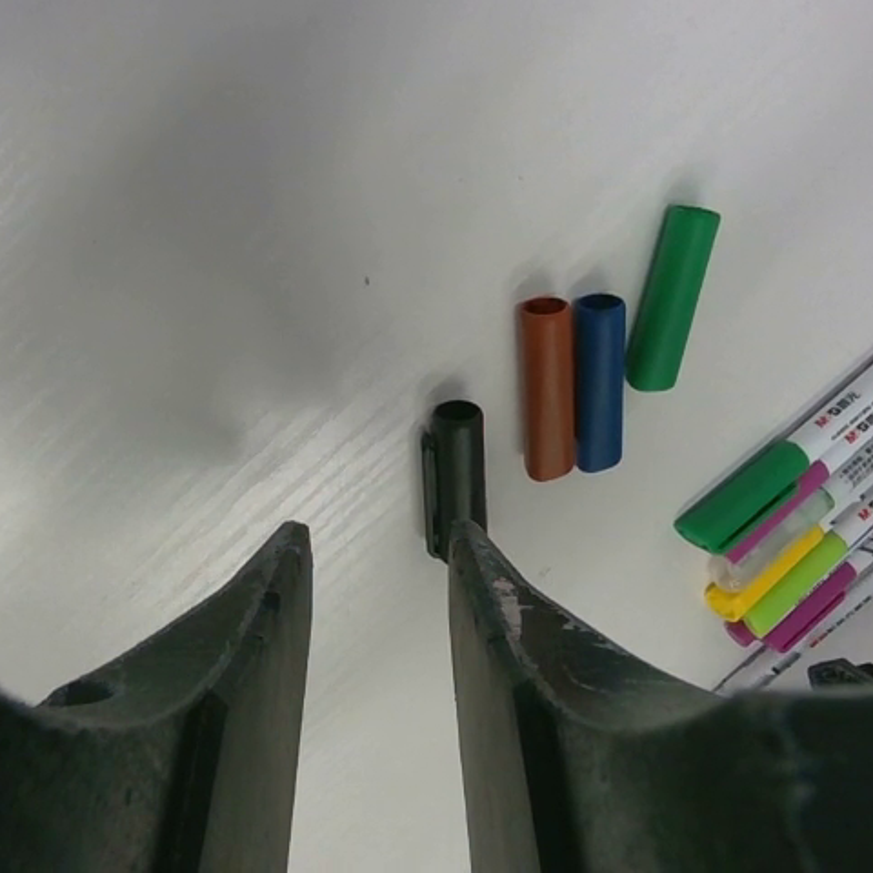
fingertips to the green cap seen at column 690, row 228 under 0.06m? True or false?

false

